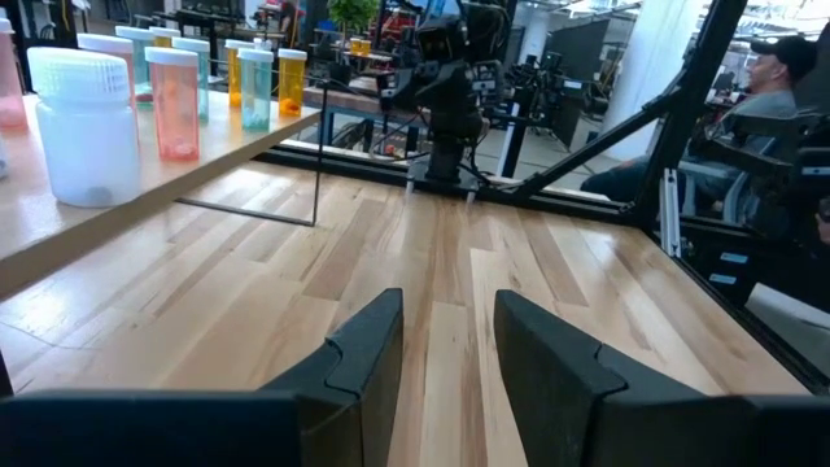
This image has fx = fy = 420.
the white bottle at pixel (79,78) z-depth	16cm
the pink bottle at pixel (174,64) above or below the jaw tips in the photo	Above
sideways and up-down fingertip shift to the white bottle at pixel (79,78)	Left by 14cm; up by 6cm
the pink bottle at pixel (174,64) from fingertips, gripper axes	Left by 15cm; up by 7cm; forward by 15cm
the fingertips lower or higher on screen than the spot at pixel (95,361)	Higher
